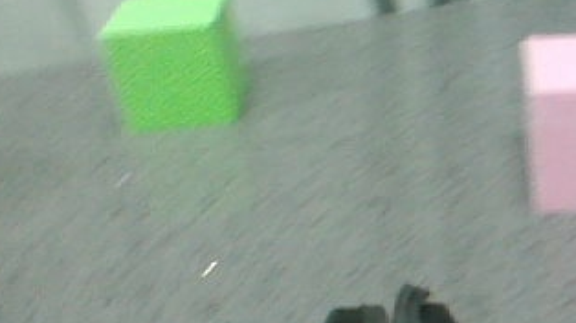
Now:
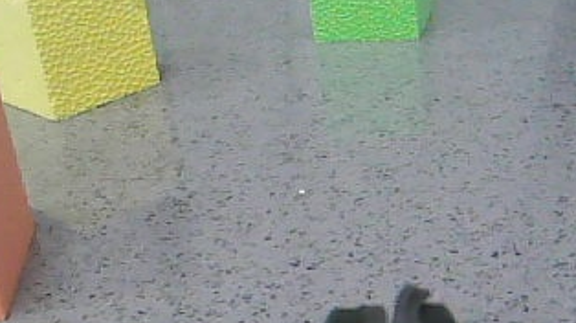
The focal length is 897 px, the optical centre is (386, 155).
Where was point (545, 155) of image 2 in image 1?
[368, 267]
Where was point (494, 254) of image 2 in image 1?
out of view
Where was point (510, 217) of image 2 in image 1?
out of view
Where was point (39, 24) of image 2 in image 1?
out of view
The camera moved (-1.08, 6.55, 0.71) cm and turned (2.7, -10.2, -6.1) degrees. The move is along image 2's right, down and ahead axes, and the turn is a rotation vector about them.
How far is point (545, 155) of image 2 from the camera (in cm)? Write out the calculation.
In image 1: (368, 267)
Lens distortion: small
Without the rotation = (368, 267) rotated by (-2.7, 10.2, 6.1) degrees = (515, 318)
Disparity in y = 318 - 155 = 163 px
Pixels from centre = 318 - 155 = 163 px
Depth = (focal length * move down - pixels from centre * move ahead) / disparity = (897 * 6.55 - 163 * 0.71) / 163 = (5875.35 - 115.73) / 163 = 5759.62 / 163 = 35.3 cm
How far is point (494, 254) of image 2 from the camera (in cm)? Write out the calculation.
In image 1: out of view, so can't triangulate
Estimated depth: about 29.1 cm
